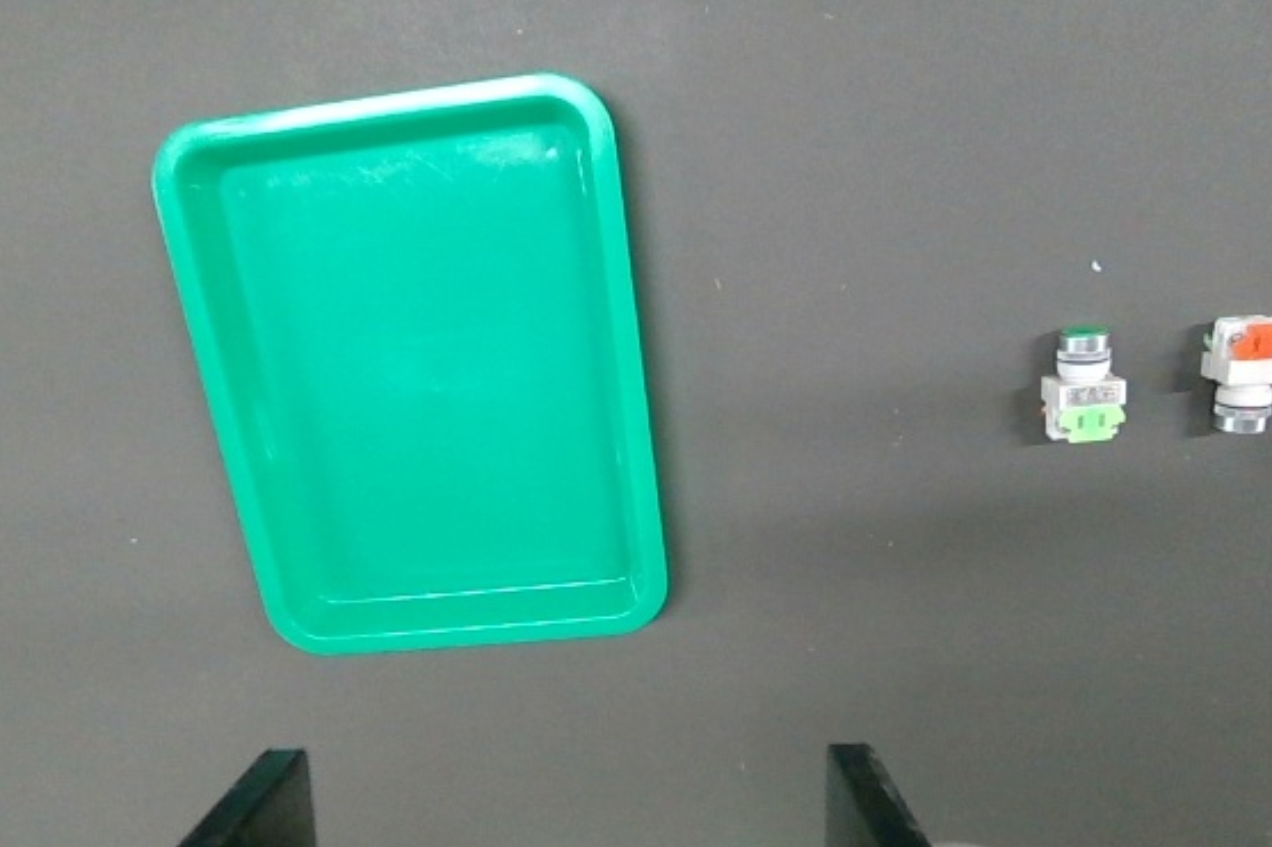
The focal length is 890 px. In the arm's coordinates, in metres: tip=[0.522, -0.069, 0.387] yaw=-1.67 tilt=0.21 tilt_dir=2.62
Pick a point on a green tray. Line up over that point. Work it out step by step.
Green tray: pixel (405, 268)
Spot straight below the gripper: (665, 394)
Gap right in the image ≈ -0.153 m
Gap up in the image ≈ 0.078 m
Image right, in the arm's axes = (cos(yaw), sin(yaw)) = (cos(-1.67), sin(-1.67)) = (-0.099, -0.995)
Image up, in the arm's axes = (-sin(yaw), cos(yaw)) = (0.995, -0.099)
Move = gap right * image right + gap up * image up = -0.153 * (-0.099, -0.995) + 0.078 * (0.995, -0.099) = (0.093, 0.145) m
Goal = tip + move = (0.522, -0.069) + (0.093, 0.145) = (0.615, 0.076) m
Distance to move = sqrt(0.093^2 + 0.145^2) = 0.172 m
Lined up before moving (within 0.02 m)? 0.172 >= 0.02, so no
